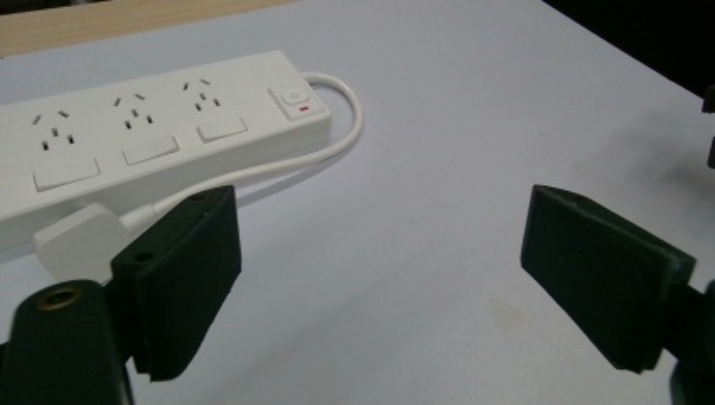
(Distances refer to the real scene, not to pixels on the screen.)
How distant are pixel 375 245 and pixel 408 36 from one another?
0.857ft

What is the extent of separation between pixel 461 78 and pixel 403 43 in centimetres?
7.2

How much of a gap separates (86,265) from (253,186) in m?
0.101

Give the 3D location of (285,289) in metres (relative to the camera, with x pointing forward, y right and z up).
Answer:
(0.209, -0.041, -0.049)

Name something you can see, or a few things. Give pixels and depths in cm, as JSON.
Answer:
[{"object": "strip", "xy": [159, 127], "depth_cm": 23.2}, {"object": "white plug", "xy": [76, 242], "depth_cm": 17.5}]

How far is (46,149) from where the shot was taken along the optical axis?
0.213 m

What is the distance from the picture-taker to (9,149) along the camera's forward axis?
0.671ft

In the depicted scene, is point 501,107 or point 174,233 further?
point 501,107

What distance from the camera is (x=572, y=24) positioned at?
0.486 meters

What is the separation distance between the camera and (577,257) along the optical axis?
0.084 meters

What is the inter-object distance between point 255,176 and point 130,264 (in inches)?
6.67

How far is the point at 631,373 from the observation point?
0.702 feet

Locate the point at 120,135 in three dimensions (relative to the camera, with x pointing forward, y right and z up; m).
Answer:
(0.222, -0.145, 0.041)

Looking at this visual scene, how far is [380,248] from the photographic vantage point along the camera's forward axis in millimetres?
232

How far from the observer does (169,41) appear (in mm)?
320

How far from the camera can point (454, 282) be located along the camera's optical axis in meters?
0.228

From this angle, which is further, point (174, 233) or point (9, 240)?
point (9, 240)

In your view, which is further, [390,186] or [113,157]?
[390,186]
